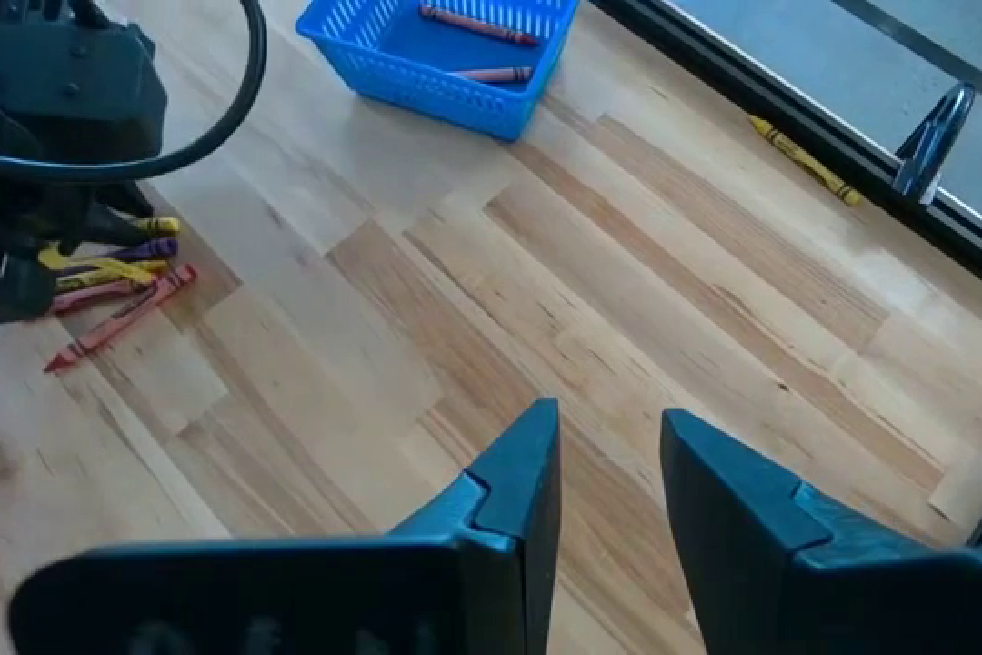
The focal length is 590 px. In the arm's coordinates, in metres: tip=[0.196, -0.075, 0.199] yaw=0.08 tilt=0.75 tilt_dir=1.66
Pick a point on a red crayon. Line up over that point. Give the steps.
Red crayon: at (177, 279)
Going straight down, the gripper lands at: (592, 522)
Gap right in the image ≈ -0.245 m
Gap up in the image ≈ 0.133 m
Image right, in the arm's axes = (cos(yaw), sin(yaw)) = (cos(0.08), sin(0.08)) = (0.997, 0.080)
Image up, in the arm's axes = (-sin(yaw), cos(yaw)) = (-0.080, 0.997)
Move = gap right × image right + gap up × image up = -0.245 × (0.997, 0.080) + 0.133 × (-0.080, 0.997) = (-0.255, 0.113) m
Target = tip + move = (0.196, -0.075) + (-0.255, 0.113) = (-0.059, 0.038) m
Distance to move = √((-0.255)² + 0.113²) = 0.279 m
Already lined up (within 0.02 m)? 0.279 ≥ 0.02, so no
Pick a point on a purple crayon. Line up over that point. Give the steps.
Purple crayon: at (160, 248)
Going straight down, the gripper lands at: (592, 522)
Gap right in the image ≈ -0.260 m
Gap up in the image ≈ 0.153 m
Image right, in the arm's axes = (cos(yaw), sin(yaw)) = (cos(0.08), sin(0.08)) = (0.997, 0.080)
Image up, in the arm's axes = (-sin(yaw), cos(yaw)) = (-0.080, 0.997)
Move = gap right × image right + gap up × image up = -0.260 × (0.997, 0.080) + 0.153 × (-0.080, 0.997) = (-0.271, 0.132) m
Target = tip + move = (0.196, -0.075) + (-0.271, 0.132) = (-0.075, 0.057) m
Distance to move = √((-0.271)² + 0.132²) = 0.301 m
Already lined up (within 0.02 m)? 0.301 ≥ 0.02, so no
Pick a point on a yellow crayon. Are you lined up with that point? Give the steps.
Yellow crayon: at (766, 130)
Going straight down, the gripper lands at: (592, 522)
Gap right in the image ≈ 0.120 m
Gap up in the image ≈ 0.253 m
Image right, in the arm's axes = (cos(yaw), sin(yaw)) = (cos(0.08), sin(0.08)) = (0.997, 0.080)
Image up, in the arm's axes = (-sin(yaw), cos(yaw)) = (-0.080, 0.997)
Move = gap right × image right + gap up × image up = 0.120 × (0.997, 0.080) + 0.253 × (-0.080, 0.997) = (0.099, 0.262) m
Target = tip + move = (0.196, -0.075) + (0.099, 0.262) = (0.295, 0.187) m
Distance to move = √(0.099² + 0.262²) = 0.280 m
Lined up (within 0.02 m)? 0.280 ≥ 0.02, so no
